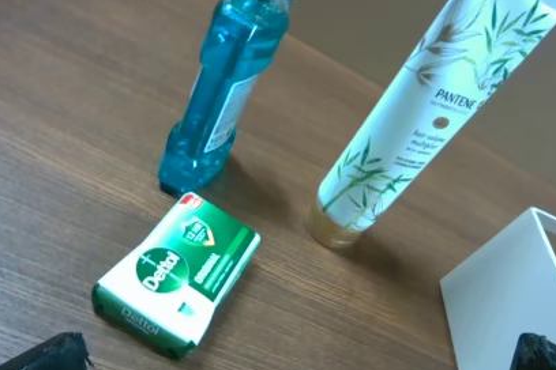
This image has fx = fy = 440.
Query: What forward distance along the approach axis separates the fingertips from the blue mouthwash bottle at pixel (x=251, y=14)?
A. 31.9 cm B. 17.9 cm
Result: B. 17.9 cm
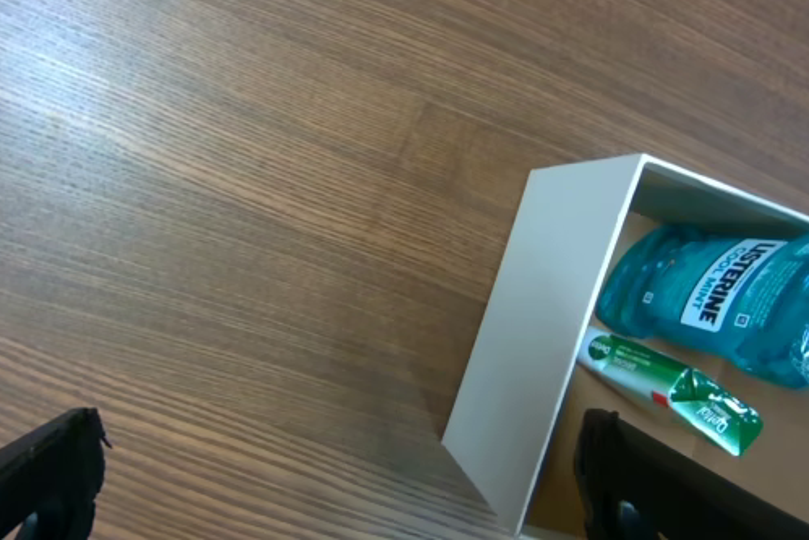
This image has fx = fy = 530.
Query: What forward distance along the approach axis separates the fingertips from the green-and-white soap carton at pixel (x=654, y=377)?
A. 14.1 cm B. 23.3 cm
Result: A. 14.1 cm
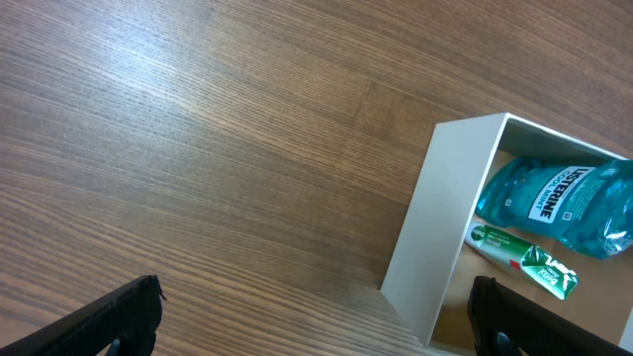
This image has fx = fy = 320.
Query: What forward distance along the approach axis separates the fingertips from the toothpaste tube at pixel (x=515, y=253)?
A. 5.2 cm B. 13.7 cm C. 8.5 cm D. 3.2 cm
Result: B. 13.7 cm
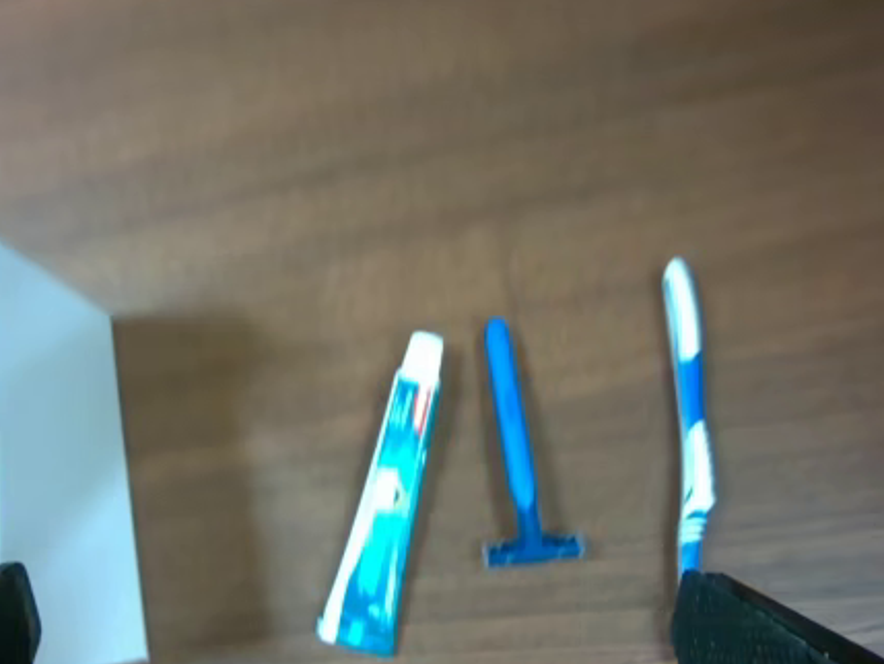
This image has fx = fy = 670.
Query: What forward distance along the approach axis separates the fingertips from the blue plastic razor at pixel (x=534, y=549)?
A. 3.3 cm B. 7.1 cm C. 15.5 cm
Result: C. 15.5 cm
